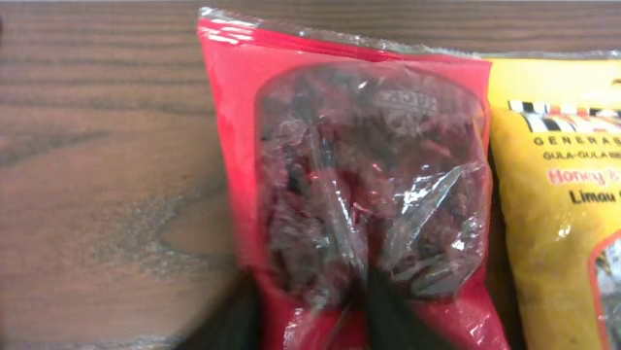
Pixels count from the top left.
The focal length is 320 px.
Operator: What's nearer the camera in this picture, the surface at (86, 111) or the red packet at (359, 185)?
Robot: The red packet at (359, 185)
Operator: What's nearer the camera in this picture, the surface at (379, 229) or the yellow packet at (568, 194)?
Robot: The surface at (379, 229)
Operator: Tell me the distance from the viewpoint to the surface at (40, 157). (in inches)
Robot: 4.6 inches
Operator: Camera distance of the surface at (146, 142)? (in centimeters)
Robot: 12.3 centimeters
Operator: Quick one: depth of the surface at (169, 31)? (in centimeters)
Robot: 13.8 centimeters
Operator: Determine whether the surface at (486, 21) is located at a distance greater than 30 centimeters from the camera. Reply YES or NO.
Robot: NO
